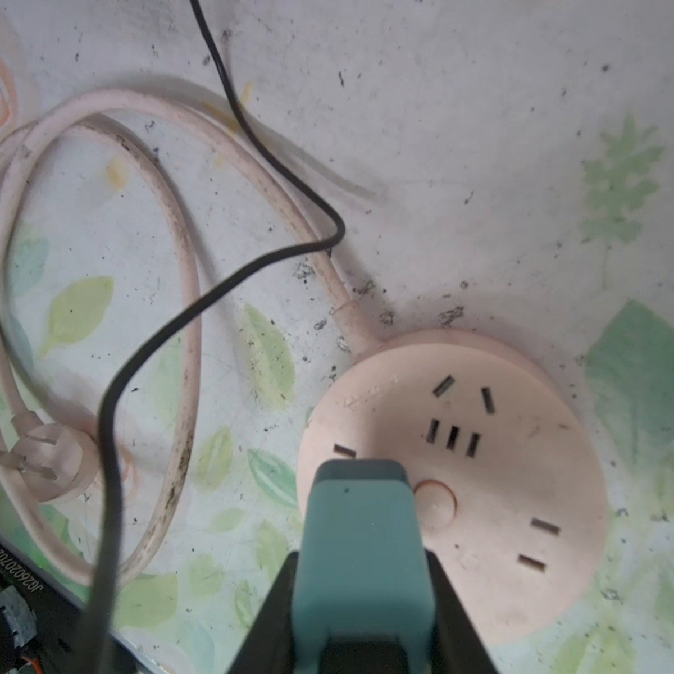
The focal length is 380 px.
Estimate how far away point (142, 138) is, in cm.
16.3
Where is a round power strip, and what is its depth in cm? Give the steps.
Pixel: (445, 403)
Opposite edges: (336, 381), (597, 563)
Apparent size = sqrt((597 - 336)^2 + (563 - 381)^2) = 318 px
Real size: about 9.4 cm
Distance = focal length * real size / apparent size = 380 * 9.4 / 318 = 11.2 cm
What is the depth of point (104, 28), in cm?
15.9
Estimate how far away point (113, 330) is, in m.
0.187
